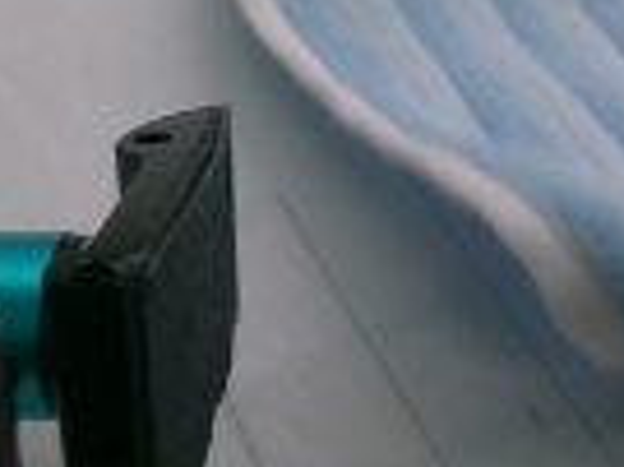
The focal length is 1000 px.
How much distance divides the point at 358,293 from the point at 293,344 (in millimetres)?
12

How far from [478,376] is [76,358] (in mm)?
70

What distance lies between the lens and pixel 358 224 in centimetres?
14.1

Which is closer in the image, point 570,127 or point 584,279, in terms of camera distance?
point 584,279

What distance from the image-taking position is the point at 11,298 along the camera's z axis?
0.251 ft

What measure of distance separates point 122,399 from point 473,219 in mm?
74

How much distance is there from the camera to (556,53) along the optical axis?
165 millimetres

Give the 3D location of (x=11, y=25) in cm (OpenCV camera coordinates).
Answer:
(-4.6, -3.2, 15.3)

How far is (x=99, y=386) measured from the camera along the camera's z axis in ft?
0.240

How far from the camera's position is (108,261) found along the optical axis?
0.072m

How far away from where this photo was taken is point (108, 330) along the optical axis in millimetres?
72

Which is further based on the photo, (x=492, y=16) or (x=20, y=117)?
(x=492, y=16)

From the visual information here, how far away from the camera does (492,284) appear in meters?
0.133

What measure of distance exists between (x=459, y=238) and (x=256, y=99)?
0.125ft

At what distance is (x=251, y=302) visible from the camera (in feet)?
0.433

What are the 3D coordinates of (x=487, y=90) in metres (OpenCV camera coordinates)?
(0.028, -0.023, 0.157)

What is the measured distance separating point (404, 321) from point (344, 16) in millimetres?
53

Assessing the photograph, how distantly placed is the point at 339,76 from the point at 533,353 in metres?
0.049

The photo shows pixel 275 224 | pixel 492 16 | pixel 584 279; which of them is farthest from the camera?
pixel 492 16

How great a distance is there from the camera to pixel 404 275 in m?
0.138

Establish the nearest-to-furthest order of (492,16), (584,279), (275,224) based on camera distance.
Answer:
(584,279)
(275,224)
(492,16)

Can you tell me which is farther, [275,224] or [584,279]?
[275,224]

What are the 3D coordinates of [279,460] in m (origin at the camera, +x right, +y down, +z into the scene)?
(-0.004, 0.026, 0.121)
